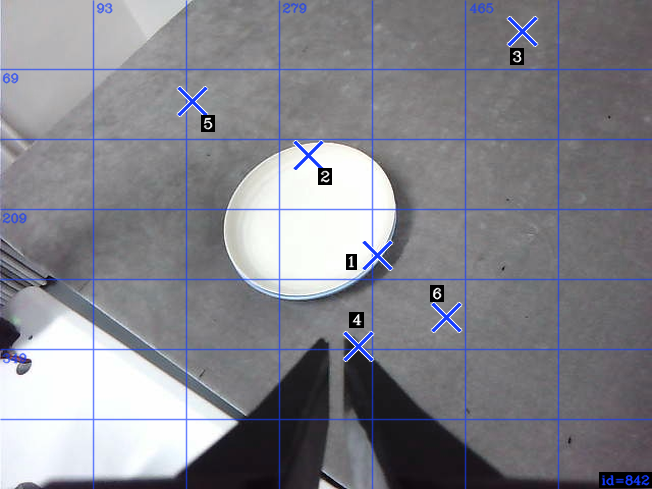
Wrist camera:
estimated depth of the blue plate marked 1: 48cm
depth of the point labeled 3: 65cm
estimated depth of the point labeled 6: 46cm
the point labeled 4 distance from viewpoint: 12cm
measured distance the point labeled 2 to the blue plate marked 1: 18cm
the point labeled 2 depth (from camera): 58cm
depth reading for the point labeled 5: 74cm
